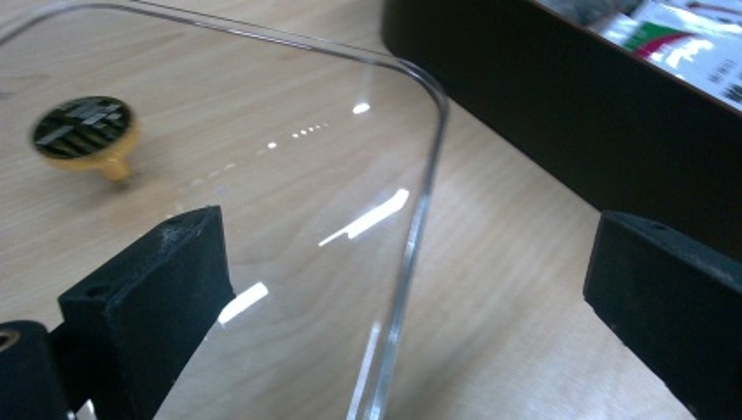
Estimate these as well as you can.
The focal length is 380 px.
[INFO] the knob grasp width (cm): 3.4
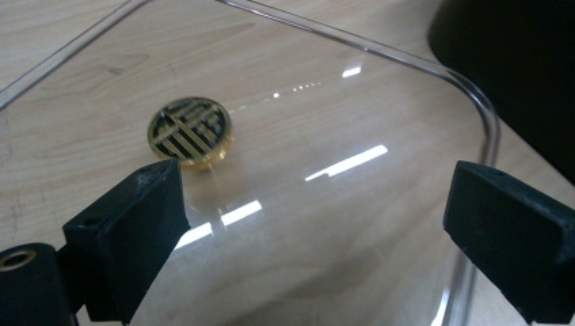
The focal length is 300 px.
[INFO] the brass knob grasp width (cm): 3.3
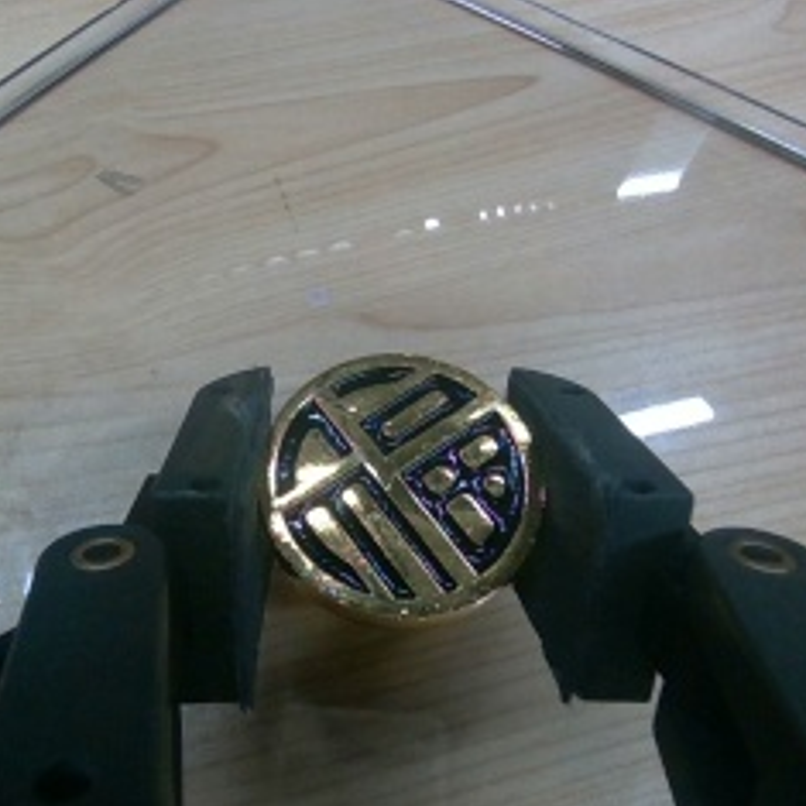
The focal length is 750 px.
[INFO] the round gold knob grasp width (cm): 2.6
